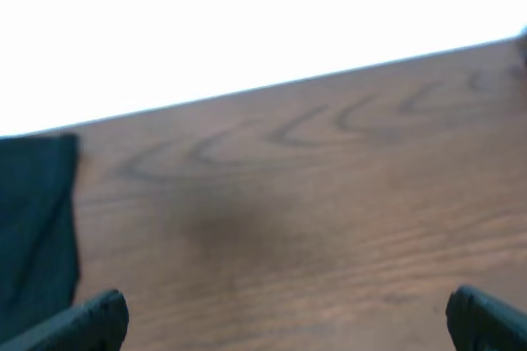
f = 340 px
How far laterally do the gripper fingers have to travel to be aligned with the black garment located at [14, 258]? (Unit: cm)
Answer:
Approximately 28.2 centimeters to the left.
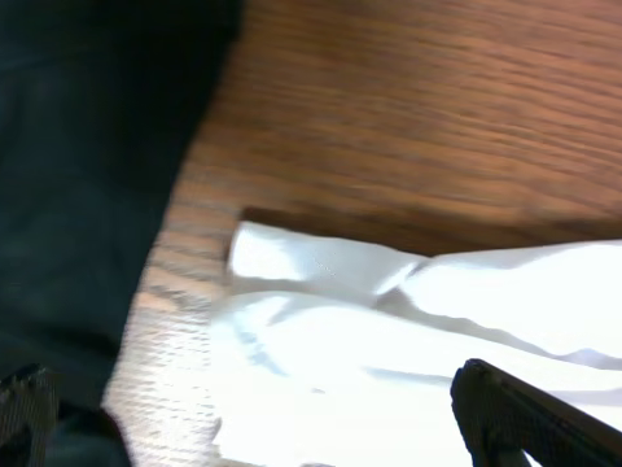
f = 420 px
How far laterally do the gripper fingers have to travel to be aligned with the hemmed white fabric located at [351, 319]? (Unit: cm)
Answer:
Approximately 4.2 centimeters to the right.
